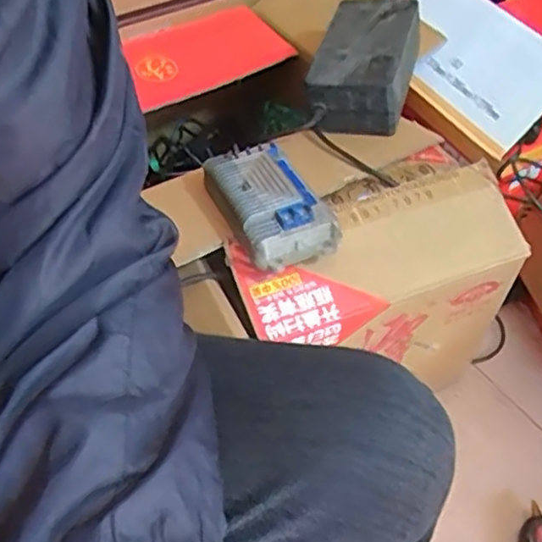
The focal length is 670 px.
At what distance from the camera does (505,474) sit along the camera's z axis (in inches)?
33.16

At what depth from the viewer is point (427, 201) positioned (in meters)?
0.694

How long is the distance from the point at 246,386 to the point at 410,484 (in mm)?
93

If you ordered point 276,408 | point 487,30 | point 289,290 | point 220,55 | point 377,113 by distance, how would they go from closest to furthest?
point 276,408, point 289,290, point 377,113, point 487,30, point 220,55

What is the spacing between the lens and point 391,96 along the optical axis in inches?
29.06

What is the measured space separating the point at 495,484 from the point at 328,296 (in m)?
0.384

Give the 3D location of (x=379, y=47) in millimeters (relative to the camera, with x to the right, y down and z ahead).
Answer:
(124, -255, 760)

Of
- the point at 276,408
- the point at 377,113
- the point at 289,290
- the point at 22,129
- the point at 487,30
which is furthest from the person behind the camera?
the point at 487,30

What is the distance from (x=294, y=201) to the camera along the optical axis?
0.628 m

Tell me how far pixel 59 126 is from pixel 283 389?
164 millimetres

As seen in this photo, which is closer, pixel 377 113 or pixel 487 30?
pixel 377 113

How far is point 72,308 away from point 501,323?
80.7cm

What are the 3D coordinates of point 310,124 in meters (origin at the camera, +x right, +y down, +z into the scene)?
(0.046, -0.170, 0.775)

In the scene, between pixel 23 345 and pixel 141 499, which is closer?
pixel 141 499

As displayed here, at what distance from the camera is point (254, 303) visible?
64.0 centimetres

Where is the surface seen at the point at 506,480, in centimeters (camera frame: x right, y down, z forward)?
(29.8, 26.5, 83.8)

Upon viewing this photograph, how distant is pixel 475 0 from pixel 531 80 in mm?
144

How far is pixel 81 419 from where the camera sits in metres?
0.272

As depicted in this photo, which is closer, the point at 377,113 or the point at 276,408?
the point at 276,408

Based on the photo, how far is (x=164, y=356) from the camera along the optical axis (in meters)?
0.308

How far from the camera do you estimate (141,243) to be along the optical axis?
1.046ft

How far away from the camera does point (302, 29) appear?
0.958 metres

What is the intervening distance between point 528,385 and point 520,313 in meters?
0.117
